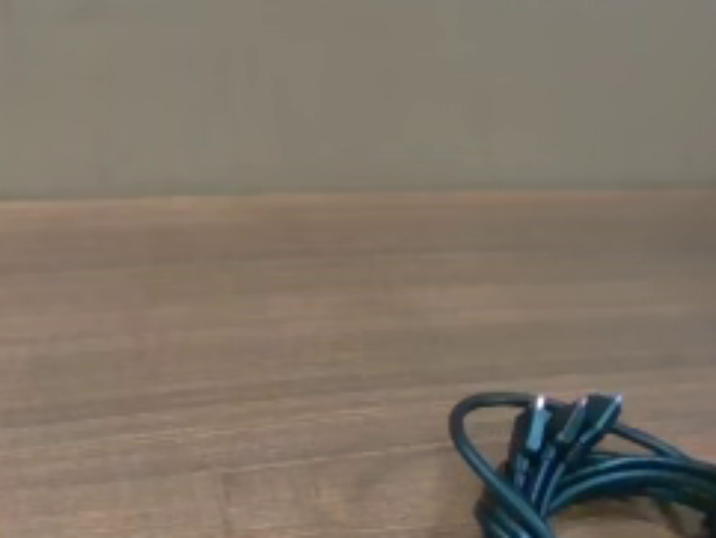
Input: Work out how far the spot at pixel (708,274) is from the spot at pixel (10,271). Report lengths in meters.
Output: Approximately 0.409 meters.
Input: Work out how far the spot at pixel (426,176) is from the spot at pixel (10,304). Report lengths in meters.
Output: Approximately 0.307 meters.
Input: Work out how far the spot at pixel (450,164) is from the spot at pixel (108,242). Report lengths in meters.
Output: Approximately 0.247 meters.
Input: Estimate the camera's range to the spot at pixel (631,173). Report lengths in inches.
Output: Looks like 28.3 inches.
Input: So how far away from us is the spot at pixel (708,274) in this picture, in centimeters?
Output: Its depth is about 60.0 centimeters.
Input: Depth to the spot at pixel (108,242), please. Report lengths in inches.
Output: Roughly 21.7 inches from the viewpoint.
